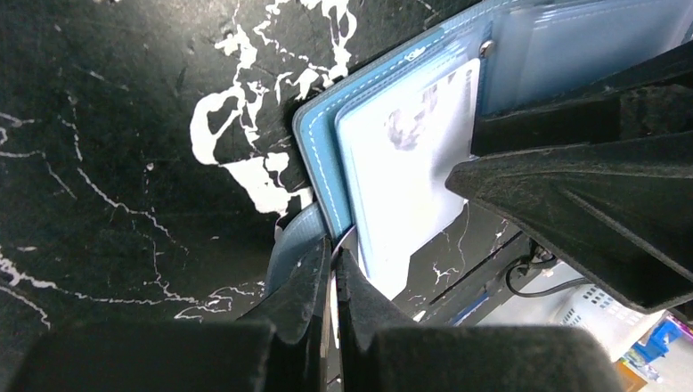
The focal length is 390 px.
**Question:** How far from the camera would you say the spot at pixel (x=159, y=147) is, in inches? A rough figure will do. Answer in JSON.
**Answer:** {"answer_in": 4}

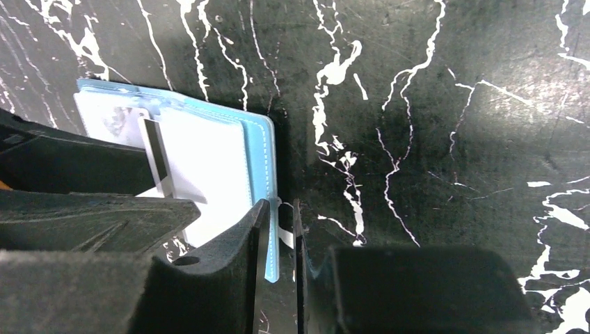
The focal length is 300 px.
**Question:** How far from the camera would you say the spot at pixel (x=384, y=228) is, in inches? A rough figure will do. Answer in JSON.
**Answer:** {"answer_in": 6}

